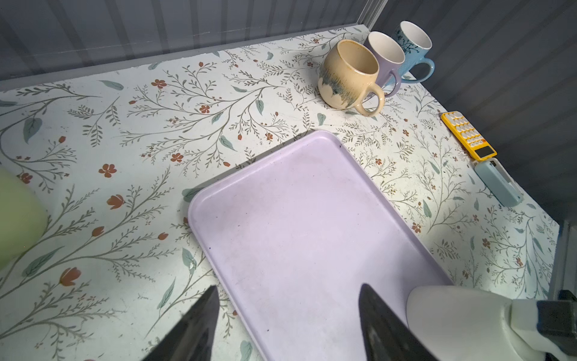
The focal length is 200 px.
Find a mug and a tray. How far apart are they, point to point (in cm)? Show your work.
Mug: at (349, 68), depth ≈ 33.0 cm
Tray: at (299, 231), depth ≈ 28.0 cm
Offset across the image ≈ 25.0 cm
Depth offset = 33.0 - 28.0 = 5.0 cm
Total distance = √(offset across the image² + depth offset²) = √(25.0² + 5.0²) = 25.5 cm
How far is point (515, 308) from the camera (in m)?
0.20
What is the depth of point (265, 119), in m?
0.35
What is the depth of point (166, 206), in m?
0.24
